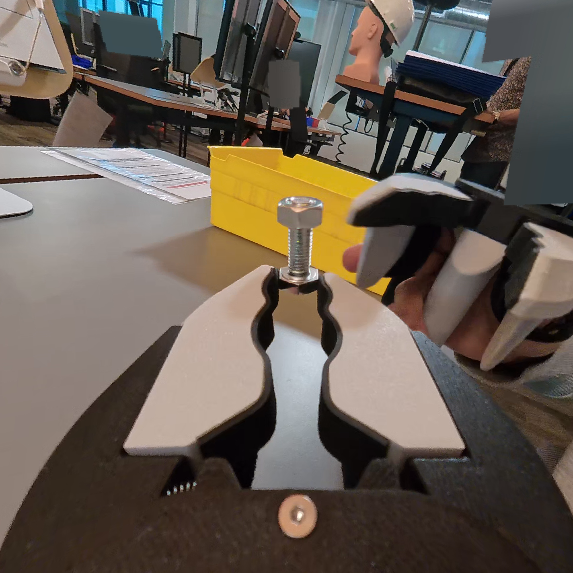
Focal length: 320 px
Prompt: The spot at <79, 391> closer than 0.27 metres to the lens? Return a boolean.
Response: True

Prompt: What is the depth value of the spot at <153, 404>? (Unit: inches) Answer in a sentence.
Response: In this image, the depth of the spot at <153, 404> is roughly 3 inches.

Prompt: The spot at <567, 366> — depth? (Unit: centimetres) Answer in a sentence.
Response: The spot at <567, 366> appears at a camera distance of 23 centimetres.

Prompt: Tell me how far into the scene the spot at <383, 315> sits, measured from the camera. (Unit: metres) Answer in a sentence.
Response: Measured from the camera, the spot at <383, 315> is 0.10 metres away.

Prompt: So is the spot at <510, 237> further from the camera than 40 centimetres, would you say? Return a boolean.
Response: False

